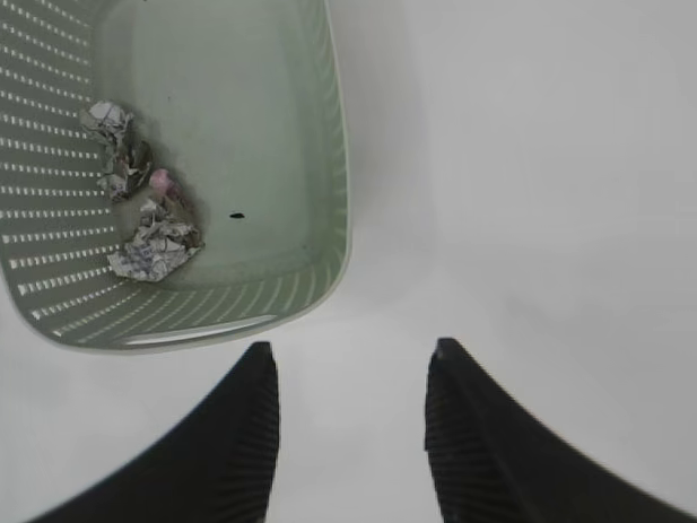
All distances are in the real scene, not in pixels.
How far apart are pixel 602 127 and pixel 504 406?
266 mm

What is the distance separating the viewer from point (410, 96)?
31.4 centimetres

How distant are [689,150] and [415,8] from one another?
172 mm

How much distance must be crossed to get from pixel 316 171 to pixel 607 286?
0.579 ft

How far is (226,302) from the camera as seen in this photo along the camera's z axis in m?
0.288

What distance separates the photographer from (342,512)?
0.328 meters

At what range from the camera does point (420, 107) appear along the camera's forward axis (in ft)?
1.029

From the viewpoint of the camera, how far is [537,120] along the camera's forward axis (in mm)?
309

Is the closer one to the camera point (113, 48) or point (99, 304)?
point (99, 304)

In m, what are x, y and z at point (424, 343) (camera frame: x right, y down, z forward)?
(0.044, 0.047, 0.321)

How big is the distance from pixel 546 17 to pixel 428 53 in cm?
6.8

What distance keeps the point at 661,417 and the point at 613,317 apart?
0.061 meters

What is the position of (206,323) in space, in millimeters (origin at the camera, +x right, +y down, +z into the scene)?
(-64, 28, 251)

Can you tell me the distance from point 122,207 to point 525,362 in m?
0.248

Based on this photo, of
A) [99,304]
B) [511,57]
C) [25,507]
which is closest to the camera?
[99,304]

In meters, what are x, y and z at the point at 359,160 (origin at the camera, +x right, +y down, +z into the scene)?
(0.007, -0.058, 0.318)

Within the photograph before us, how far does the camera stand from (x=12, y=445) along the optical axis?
339 millimetres

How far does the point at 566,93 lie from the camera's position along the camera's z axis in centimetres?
30.7

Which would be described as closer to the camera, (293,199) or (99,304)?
(99,304)

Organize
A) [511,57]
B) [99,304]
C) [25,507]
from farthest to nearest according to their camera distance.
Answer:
[25,507] → [511,57] → [99,304]

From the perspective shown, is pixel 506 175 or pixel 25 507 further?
pixel 25 507

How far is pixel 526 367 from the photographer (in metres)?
0.318

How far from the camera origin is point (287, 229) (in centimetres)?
32.3
